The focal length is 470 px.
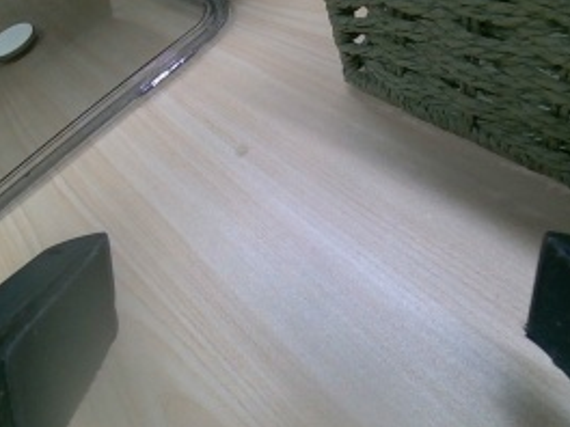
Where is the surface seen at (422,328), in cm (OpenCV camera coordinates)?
(3.8, 3.2, 13.1)

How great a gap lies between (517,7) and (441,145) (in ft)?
0.185

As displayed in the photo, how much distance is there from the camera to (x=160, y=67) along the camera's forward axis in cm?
24.8

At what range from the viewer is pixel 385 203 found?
0.519 feet

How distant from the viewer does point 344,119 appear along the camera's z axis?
0.187 metres

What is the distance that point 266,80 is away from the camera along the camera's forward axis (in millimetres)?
216

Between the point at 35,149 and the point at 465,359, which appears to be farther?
the point at 35,149

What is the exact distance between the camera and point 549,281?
0.088 metres

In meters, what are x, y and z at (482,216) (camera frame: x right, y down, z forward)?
(0.061, 0.001, 0.144)

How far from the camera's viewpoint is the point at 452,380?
4.76 inches

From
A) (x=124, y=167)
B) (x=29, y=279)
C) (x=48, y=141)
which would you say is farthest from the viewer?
(x=48, y=141)

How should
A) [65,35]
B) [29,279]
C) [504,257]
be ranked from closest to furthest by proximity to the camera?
[29,279]
[504,257]
[65,35]

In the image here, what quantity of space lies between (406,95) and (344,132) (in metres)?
0.027

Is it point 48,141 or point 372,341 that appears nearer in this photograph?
point 372,341

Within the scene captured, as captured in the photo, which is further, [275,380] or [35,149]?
[35,149]

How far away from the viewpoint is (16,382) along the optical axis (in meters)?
0.061

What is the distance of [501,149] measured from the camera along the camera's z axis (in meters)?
0.152

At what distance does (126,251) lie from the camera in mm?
184

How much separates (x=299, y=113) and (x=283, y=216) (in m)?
0.052

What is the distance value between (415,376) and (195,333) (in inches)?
2.78

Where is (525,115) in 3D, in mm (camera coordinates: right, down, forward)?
(69, -28, 134)

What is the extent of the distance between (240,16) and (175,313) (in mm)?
171
